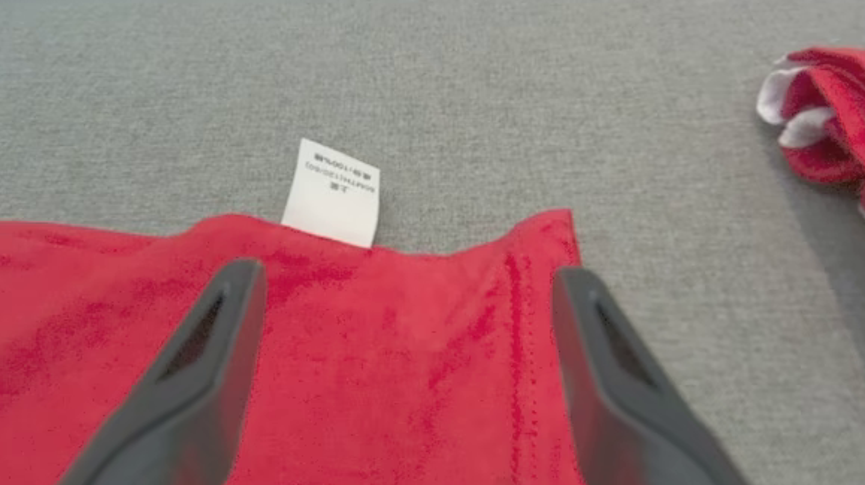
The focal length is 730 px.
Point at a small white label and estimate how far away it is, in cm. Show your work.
Location: (333, 190)
Opposite edges: (291, 182), (378, 204)
Size in the image = √((378 - 291)² + (204 - 182)²) = 90 px
Actual size ≈ 2.5 cm
Distance from the camera = focal length · actual size / size in the image = 730 · 2.5 / 90 = 20.3 cm
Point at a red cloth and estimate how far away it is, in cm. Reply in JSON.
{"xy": [389, 463], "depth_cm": 16.4}
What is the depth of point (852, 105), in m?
0.19
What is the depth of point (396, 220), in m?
0.22
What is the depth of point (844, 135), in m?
0.18
